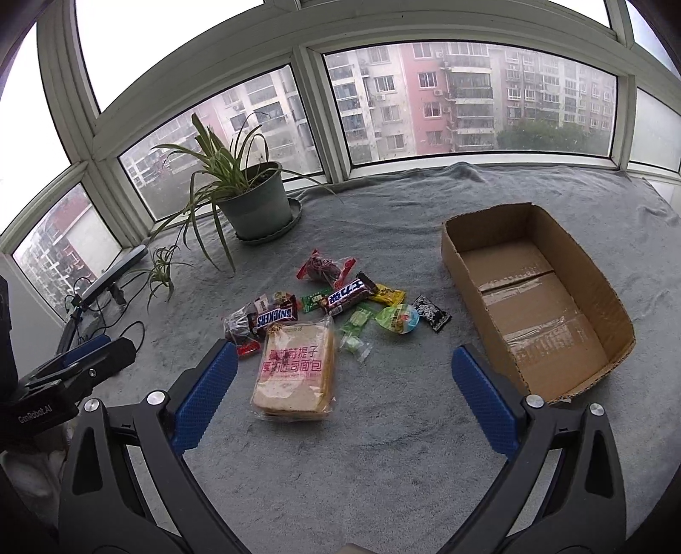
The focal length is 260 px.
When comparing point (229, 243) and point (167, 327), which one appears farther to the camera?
point (229, 243)

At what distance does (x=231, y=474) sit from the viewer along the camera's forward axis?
20.7 cm

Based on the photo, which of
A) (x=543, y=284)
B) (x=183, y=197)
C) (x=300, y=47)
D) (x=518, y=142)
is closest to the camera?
(x=543, y=284)

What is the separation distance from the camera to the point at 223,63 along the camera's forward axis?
366 mm

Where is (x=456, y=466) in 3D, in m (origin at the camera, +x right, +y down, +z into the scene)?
(0.106, 0.183, 0.174)

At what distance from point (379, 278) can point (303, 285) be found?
115 mm

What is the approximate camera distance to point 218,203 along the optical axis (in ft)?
1.406

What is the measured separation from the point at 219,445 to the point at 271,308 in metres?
0.198

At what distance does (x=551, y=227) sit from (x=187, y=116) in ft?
2.615

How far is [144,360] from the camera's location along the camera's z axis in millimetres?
350

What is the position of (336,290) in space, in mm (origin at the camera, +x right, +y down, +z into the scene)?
(-7, 28, 353)

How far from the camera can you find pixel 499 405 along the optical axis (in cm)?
6.7

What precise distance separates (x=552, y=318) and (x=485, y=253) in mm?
137

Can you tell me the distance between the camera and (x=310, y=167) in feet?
2.005

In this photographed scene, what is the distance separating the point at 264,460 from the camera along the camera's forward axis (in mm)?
217

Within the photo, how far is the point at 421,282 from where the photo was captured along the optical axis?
342mm

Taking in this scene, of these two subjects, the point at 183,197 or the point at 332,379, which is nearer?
the point at 332,379
